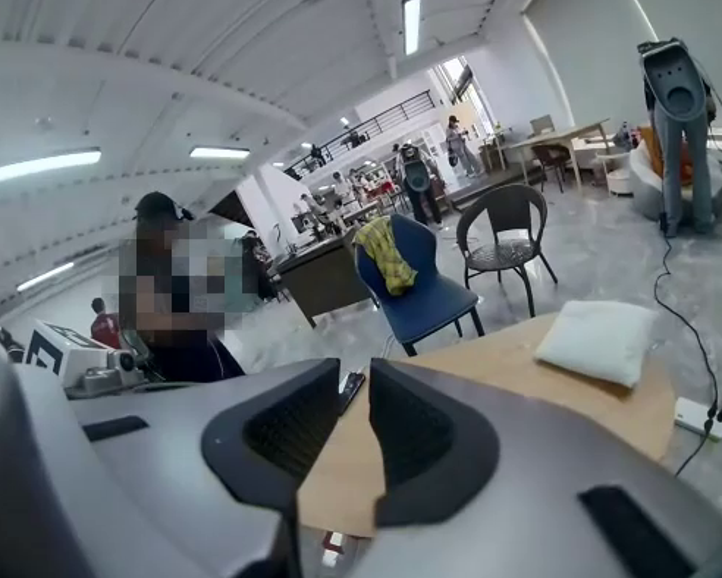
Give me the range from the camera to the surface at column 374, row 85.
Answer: Approximately 2.81 m.
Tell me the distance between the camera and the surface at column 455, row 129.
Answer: Approximately 3.64 m.
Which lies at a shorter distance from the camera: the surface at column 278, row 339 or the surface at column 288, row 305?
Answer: The surface at column 278, row 339.
